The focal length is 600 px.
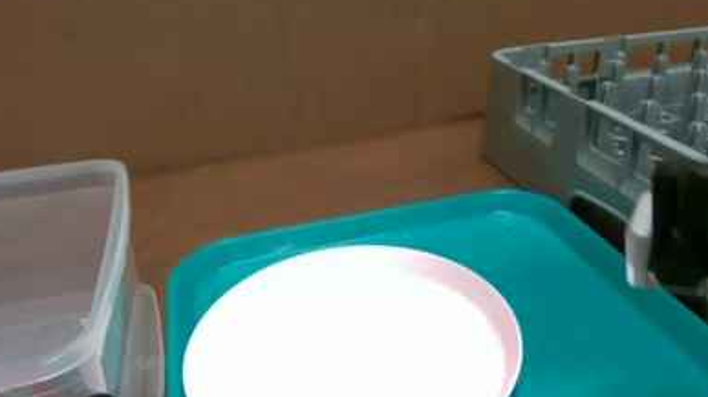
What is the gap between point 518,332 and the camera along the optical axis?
32.8 cm

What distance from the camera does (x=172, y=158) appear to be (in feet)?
1.988

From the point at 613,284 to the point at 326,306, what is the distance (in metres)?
0.196

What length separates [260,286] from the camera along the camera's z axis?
1.276 ft

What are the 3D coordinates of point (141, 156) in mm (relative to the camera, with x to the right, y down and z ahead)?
(-202, -40, 597)

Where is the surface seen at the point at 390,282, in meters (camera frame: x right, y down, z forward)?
(0.026, 0.057, 0.400)

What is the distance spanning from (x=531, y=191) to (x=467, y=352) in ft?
0.734

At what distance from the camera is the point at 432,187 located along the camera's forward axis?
546 millimetres

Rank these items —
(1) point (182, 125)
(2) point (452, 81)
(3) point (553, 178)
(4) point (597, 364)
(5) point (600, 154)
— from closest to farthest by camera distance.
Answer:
(4) point (597, 364), (5) point (600, 154), (3) point (553, 178), (1) point (182, 125), (2) point (452, 81)

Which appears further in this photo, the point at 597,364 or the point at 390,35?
the point at 390,35

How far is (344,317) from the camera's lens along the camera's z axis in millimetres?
378

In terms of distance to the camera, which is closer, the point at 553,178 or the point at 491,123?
the point at 553,178

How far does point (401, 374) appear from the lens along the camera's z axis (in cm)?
33.1

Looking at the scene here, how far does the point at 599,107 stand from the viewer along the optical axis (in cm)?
42.6

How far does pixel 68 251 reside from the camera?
1.248 feet

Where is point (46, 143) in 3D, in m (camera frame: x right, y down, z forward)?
(-0.276, -0.049, 0.568)

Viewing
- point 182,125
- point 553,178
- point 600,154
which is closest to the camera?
point 600,154

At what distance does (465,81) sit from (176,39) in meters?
0.307

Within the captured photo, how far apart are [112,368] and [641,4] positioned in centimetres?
70.9

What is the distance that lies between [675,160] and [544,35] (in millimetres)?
356

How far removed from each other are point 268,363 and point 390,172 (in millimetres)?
275

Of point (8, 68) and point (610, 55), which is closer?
point (8, 68)

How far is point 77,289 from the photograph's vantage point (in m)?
0.398
